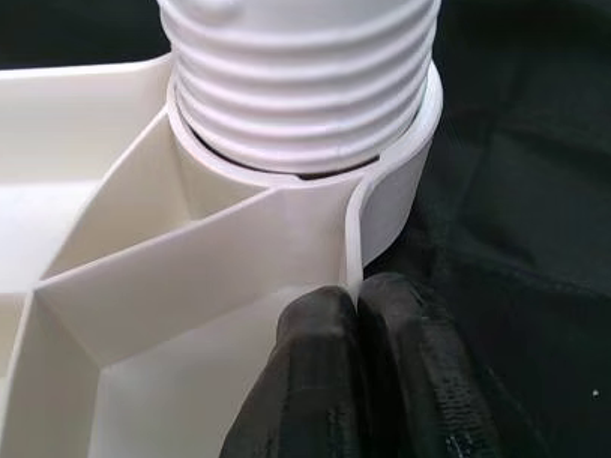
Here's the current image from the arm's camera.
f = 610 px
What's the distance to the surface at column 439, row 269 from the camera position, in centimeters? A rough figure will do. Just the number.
14
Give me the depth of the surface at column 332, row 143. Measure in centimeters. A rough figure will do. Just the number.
11
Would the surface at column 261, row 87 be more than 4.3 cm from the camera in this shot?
yes
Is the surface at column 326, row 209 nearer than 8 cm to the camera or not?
no
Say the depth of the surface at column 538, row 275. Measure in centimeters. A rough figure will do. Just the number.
14
